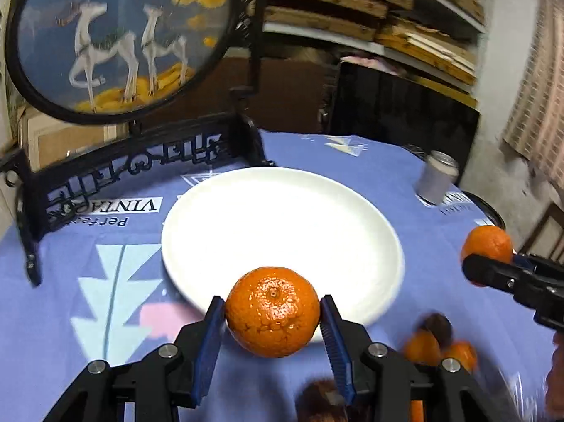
To fit around the mandarin, the fingers should spread 4.3 centimetres.
Of the white plate and the mandarin, the lower depth value goes to the mandarin.
The actual distance between the white plate located at (278, 224) and the mandarin located at (273, 312) is close to 21.3 centimetres.
